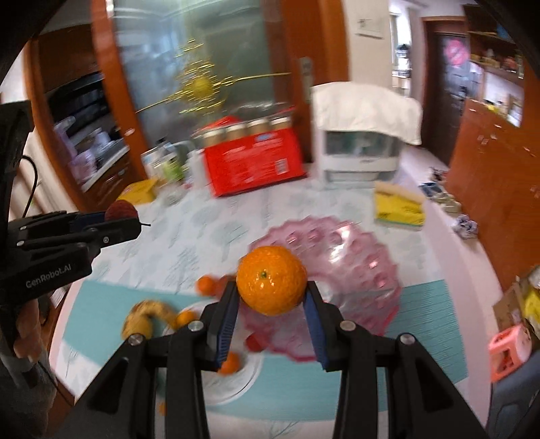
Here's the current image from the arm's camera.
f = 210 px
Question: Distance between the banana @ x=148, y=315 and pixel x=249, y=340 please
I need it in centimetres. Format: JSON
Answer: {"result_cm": 22.8}

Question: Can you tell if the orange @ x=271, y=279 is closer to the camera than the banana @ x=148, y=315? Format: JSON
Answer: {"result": true}

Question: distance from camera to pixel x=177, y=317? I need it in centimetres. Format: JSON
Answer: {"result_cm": 34.6}

